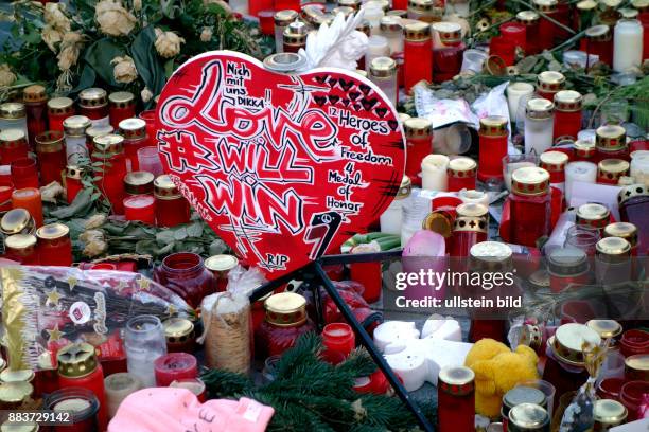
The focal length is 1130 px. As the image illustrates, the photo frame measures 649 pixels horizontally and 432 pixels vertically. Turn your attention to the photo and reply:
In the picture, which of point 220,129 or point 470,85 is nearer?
point 220,129

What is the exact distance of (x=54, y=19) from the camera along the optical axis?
3.24 metres

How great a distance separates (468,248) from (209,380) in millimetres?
690

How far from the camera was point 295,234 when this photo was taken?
203 centimetres

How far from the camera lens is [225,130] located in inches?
79.4

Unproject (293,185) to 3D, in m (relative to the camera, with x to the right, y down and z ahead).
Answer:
(-0.06, -0.05, 2.00)

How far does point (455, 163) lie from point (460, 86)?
587 mm

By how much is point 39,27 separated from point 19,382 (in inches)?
70.0

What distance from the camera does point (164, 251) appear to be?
2564mm

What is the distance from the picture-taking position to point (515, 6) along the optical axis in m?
3.75

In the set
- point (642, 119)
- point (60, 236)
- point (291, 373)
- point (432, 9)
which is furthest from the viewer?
point (432, 9)

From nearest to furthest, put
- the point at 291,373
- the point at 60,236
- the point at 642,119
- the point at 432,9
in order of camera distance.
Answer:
the point at 291,373 → the point at 60,236 → the point at 642,119 → the point at 432,9

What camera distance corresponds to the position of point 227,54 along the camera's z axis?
6.54 ft

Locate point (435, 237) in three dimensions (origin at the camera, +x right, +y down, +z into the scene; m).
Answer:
(0.24, 0.05, 2.40)

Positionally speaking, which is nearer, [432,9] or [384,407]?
[384,407]

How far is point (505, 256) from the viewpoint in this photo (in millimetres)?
2193

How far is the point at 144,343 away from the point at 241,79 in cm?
50

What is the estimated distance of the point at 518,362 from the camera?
6.54 feet

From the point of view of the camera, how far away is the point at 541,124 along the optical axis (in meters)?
2.94

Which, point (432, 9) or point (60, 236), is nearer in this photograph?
point (60, 236)

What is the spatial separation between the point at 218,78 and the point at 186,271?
467 millimetres

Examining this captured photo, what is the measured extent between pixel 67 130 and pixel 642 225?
4.77ft

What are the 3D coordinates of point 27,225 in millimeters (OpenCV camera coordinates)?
(-650, 20, 2471)
